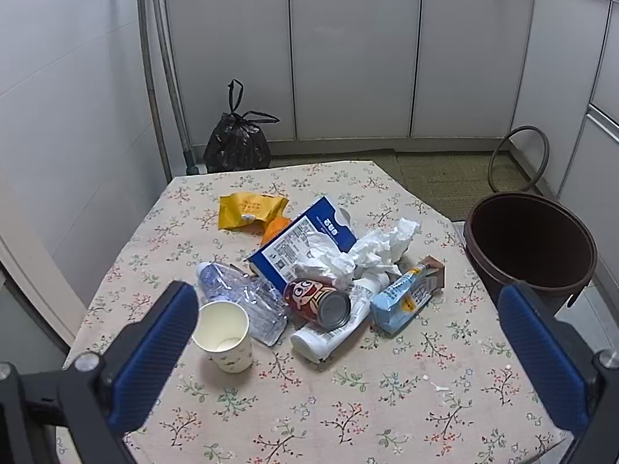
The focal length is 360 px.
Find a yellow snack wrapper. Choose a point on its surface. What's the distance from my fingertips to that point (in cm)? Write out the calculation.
Where the fingertips would meet: at (345, 278), depth ≈ 13.1 cm
Yellow snack wrapper: at (241, 208), depth ≈ 59.3 cm
Ahead = object depth − fingertip depth = 59.3 − 13.1 = 46.2 cm
Right of the fingertips ≈ -17.9 cm
Down from the fingertips ≈ 0.5 cm
Straight-line distance = √(ahead² + right² + down²) = √(46.2² + (-17.9)² + 0.5²) = 49.5 cm
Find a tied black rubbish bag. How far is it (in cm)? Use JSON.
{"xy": [238, 145], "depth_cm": 101.0}
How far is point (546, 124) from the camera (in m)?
1.003
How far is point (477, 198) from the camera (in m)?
1.106
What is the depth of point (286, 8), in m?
0.960
